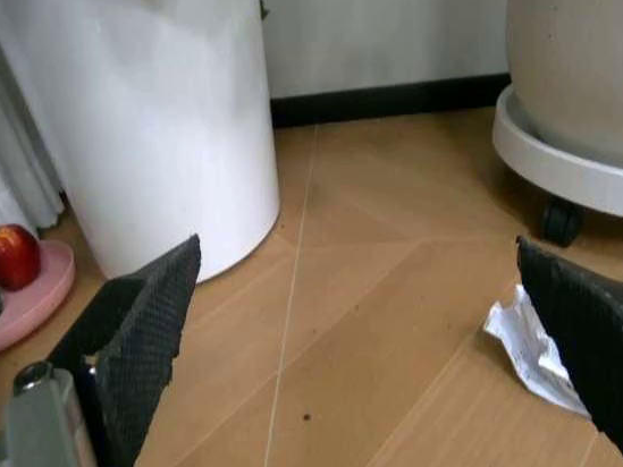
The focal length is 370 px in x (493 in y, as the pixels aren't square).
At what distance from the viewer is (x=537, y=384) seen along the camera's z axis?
380 millimetres

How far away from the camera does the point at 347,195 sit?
71.9 cm

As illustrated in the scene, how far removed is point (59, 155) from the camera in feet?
1.722

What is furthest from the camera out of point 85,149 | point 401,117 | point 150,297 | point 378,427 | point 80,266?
point 401,117

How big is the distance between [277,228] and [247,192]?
0.100 metres

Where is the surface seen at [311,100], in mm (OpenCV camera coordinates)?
(0, -258, 954)

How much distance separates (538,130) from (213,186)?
1.616 ft

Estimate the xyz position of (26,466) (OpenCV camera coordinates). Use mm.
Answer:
(-44, 27, 57)

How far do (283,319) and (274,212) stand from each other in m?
0.189

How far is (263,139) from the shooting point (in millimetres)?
596

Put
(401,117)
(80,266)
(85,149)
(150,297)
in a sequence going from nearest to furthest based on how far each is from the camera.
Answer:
(150,297)
(85,149)
(80,266)
(401,117)

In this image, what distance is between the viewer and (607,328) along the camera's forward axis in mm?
81

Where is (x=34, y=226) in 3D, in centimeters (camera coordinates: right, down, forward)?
(-53.5, -1.0, 71.3)

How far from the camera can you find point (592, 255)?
52.0 centimetres

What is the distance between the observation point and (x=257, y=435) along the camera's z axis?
401mm

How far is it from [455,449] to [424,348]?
0.105 metres

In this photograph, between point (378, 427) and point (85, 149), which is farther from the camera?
point (85, 149)

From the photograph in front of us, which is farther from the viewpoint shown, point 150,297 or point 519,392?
point 519,392

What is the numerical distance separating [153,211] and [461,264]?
0.455 m

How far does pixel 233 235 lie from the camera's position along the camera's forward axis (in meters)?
0.582

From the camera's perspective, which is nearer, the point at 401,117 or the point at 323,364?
the point at 323,364

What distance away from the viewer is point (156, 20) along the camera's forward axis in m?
0.431

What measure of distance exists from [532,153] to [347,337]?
0.348 meters
